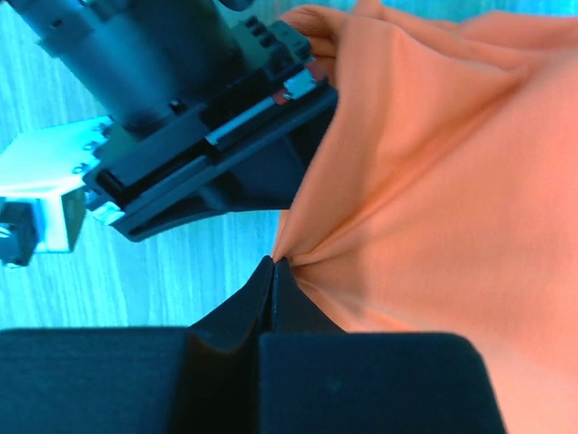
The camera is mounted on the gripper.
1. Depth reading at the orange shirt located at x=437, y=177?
175 mm
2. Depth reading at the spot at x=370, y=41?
162 mm
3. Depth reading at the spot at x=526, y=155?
166 mm
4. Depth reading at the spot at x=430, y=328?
199 mm
